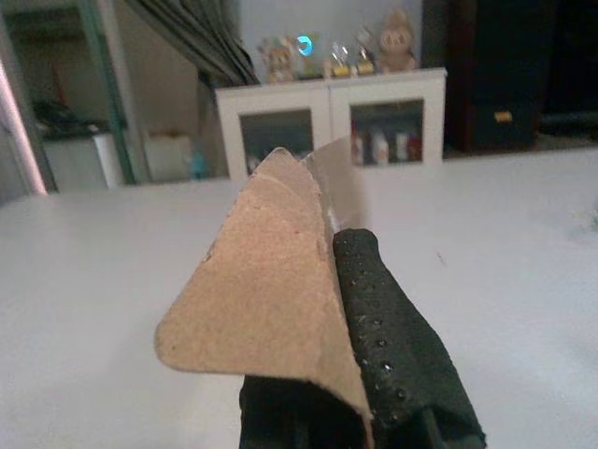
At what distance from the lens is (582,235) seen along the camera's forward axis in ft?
1.29

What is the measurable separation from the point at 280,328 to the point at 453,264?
33.3cm

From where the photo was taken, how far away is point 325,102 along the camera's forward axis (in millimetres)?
1127

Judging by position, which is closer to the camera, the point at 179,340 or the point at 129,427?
the point at 179,340

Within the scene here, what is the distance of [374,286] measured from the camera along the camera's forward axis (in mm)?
71

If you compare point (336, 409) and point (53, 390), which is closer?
point (336, 409)

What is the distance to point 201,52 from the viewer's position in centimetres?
133.3

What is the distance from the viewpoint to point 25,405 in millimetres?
247

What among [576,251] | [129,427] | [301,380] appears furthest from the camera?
[576,251]

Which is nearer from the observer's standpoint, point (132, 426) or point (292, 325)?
point (292, 325)

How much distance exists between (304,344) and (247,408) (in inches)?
0.64

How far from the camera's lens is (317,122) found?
114.7 cm

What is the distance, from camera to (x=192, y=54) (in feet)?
4.37

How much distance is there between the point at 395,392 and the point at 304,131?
114.4cm

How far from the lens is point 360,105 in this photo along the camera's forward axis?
1135 mm

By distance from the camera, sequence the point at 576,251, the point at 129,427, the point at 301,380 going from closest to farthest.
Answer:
the point at 301,380
the point at 129,427
the point at 576,251

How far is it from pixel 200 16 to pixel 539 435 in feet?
4.72

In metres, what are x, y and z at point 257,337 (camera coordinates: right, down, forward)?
(-0.008, 0.019, 0.065)

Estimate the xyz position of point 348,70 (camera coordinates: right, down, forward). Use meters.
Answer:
(0.160, -0.532, 1.313)

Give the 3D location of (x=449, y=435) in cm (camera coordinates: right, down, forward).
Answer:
(2.4, 3.4, 6.1)

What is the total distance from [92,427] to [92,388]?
0.120 feet

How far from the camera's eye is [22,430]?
228mm

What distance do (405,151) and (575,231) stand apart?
833mm
